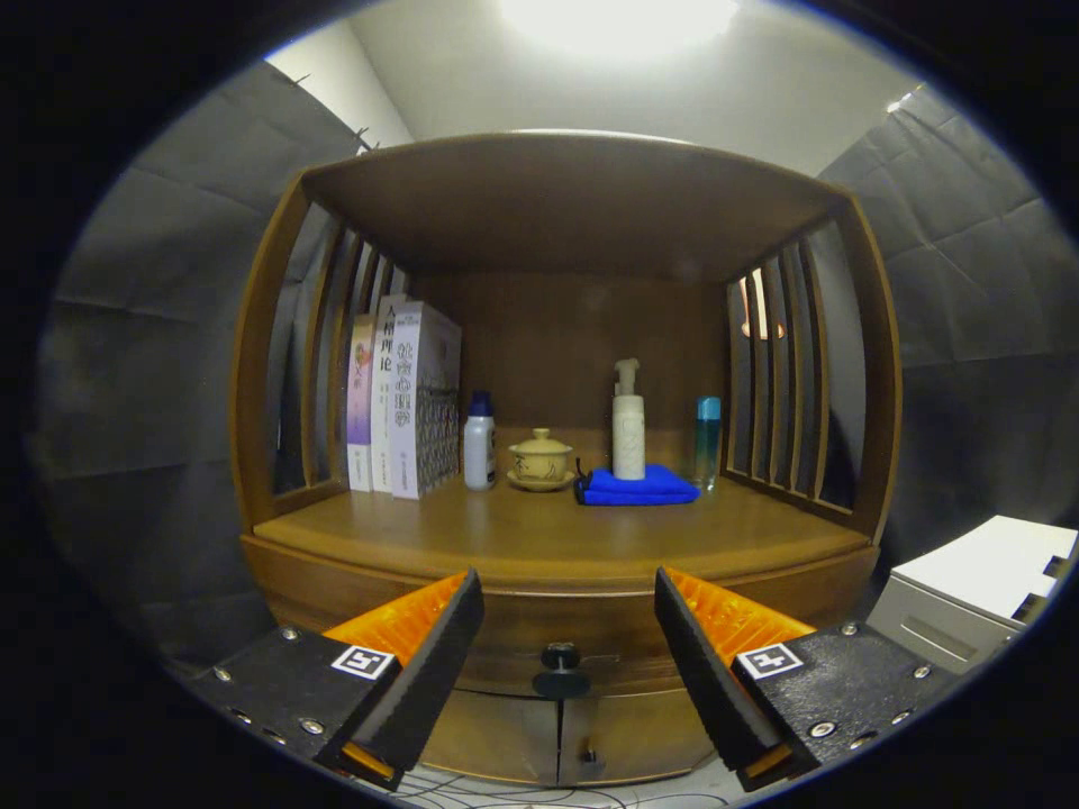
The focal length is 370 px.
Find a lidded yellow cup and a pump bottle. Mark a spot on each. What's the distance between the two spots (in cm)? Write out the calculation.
Lidded yellow cup: pixel (542, 458), depth ≈ 43.6 cm
Pump bottle: pixel (627, 421), depth ≈ 47.7 cm
Offset across the image ≈ 12.0 cm
Depth offset = 47.7 - 43.6 = 4.1 cm
Total distance = √(offset across the image² + depth offset²) = √(12.0² + 4.1²) = 12.7 cm
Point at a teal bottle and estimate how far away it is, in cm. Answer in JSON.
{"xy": [707, 441], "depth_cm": 47.4}
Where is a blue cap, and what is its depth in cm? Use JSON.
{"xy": [481, 405], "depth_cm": 43.6}
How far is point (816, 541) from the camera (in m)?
0.250
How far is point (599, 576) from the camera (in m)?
0.224
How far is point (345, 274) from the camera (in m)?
0.337
